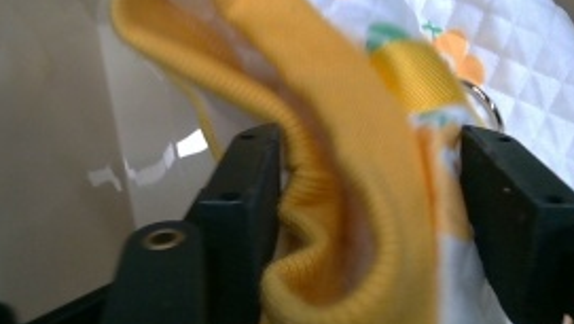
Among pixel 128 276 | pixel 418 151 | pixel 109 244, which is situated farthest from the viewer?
pixel 109 244

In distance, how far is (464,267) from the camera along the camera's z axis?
8.7cm

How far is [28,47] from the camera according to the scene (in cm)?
14.0

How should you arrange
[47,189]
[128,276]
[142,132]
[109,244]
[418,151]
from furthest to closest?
1. [142,132]
2. [109,244]
3. [47,189]
4. [418,151]
5. [128,276]

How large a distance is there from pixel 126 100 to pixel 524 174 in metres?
0.155

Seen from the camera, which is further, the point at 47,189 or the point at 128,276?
the point at 47,189

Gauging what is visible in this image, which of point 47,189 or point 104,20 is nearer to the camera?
point 47,189

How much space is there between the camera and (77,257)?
137mm

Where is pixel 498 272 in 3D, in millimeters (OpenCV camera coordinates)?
(38, 20, 79)

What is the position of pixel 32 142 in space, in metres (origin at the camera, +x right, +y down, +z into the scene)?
(-0.069, -0.005, 0.130)

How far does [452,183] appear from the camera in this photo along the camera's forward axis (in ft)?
0.308

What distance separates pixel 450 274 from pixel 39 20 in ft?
0.472

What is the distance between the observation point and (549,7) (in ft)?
0.459

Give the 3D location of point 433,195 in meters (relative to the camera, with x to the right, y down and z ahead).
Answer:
(0.030, 0.007, 0.093)

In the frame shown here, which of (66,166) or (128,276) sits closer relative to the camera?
(128,276)

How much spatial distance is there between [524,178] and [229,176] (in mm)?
50

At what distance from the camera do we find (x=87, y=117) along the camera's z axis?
0.542 ft

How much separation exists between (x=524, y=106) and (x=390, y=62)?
0.064 m

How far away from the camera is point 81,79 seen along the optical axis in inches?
6.63

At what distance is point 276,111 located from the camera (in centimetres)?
10.3

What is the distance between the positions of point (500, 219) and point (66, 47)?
0.151 metres

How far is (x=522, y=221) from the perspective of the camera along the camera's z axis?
71 millimetres
